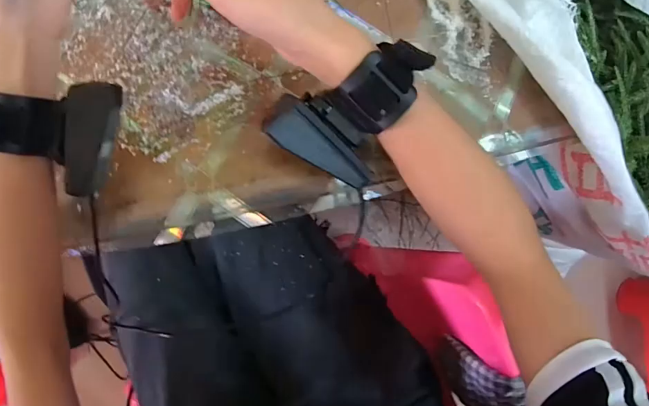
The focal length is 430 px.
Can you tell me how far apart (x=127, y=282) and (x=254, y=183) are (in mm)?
189

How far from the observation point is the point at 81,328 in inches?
28.78

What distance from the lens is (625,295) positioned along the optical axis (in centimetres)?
84.4

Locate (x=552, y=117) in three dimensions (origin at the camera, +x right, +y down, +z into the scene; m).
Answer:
(0.196, -0.068, 0.318)

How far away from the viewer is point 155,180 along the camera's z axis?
0.279 meters

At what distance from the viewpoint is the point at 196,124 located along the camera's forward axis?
28.3 cm

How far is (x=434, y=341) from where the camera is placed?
496 millimetres

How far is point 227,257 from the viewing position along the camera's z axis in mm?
391

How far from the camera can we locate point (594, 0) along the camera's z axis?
1.408 ft

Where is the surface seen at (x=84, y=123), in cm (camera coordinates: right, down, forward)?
(-13.9, -4.7, 21.7)

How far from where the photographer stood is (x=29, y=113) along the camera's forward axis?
19.6cm

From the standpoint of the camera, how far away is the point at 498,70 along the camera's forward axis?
313 millimetres

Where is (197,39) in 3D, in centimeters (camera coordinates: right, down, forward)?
(-9.1, -12.1, 28.8)
